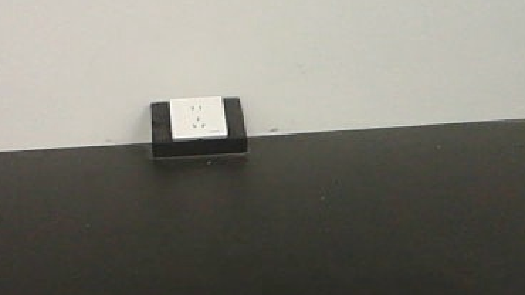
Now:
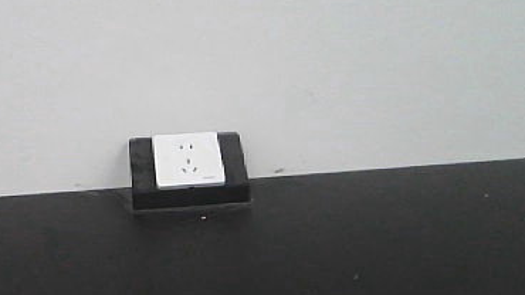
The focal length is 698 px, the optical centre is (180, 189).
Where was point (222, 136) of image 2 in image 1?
[226, 100]
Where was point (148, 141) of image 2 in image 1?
[166, 103]
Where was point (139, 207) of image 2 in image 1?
[157, 155]
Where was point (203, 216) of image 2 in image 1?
[209, 161]
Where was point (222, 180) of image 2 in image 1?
[224, 134]
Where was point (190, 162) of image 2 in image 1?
[200, 120]
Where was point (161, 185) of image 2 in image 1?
[175, 137]
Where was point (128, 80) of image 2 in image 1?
[150, 53]
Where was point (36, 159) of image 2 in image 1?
[74, 118]
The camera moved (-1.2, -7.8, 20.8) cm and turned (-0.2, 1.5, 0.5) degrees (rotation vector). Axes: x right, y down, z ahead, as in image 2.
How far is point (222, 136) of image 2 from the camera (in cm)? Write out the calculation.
In image 1: (226, 100)
Lens distortion: small
With the camera's turn undone = (226, 100) rotated by (0.2, -1.5, -0.5) degrees = (207, 97)
Shift in y = 97 − 136 = -39 px
Pixels from centre = 97 − 189 = -92 px
Depth = (focal length × move down − pixels from centre × move ahead) / shift = (698 × (-7.8) − (-92) × 20.8) / (-39) = (-5444.4 − (-1913.6)) / (-39) = -3530.8 / (-39) = 90.5 cm
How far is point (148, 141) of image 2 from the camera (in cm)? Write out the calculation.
In image 1: (166, 103)
Lens distortion: small
With the camera's turn undone = (166, 103) rotated by (0.2, -1.5, -0.5) degrees = (147, 101)
Shift in y = 101 − 141 = -40 px
Pixels from centre = 101 − 189 = -88 px
Depth = (focal length × move down − pixels from centre × move ahead) / shift = (698 × (-7.8) − (-88) × 20.8) / (-40) = (-5444.4 − (-1830.4)) / (-40) = -3614 / (-40) = 90.3 cm
